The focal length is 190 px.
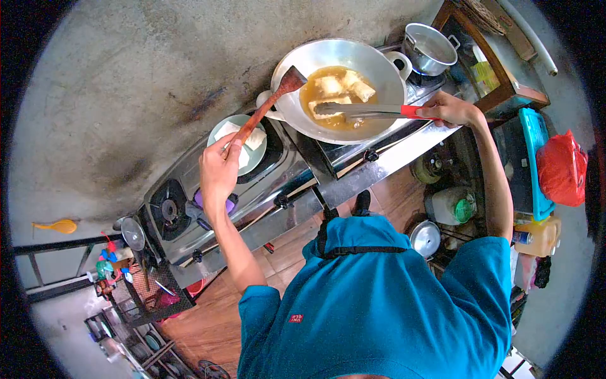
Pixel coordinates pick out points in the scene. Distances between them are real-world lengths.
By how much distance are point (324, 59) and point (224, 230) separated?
554 mm

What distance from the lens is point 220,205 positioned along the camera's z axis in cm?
28.8

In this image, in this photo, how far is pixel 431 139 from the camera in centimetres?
67.7

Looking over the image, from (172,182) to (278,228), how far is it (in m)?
0.474

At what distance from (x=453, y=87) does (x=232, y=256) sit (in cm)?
100.8

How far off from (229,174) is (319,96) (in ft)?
1.351

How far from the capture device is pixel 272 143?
605 mm

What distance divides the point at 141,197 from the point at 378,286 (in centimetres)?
100.2

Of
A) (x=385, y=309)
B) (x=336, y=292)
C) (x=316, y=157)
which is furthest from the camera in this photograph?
(x=316, y=157)

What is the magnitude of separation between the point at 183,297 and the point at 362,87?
1.214 meters

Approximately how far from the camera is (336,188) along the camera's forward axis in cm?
70.8

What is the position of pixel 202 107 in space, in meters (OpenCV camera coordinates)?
(-0.338, -0.279, 0.528)

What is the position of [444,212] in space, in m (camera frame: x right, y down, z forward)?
(0.990, 0.140, 1.105)

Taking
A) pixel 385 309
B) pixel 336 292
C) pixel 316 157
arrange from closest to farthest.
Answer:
pixel 385 309 < pixel 336 292 < pixel 316 157

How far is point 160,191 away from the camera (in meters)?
0.653

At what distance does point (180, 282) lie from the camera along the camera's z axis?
766mm

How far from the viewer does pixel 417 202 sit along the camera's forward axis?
134.9 cm

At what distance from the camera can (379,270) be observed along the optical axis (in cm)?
32.3

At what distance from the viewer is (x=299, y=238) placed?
4.733 feet

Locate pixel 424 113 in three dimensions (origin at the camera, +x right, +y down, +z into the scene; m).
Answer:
(0.228, -0.150, 0.294)

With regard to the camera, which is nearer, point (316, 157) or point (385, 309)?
point (385, 309)
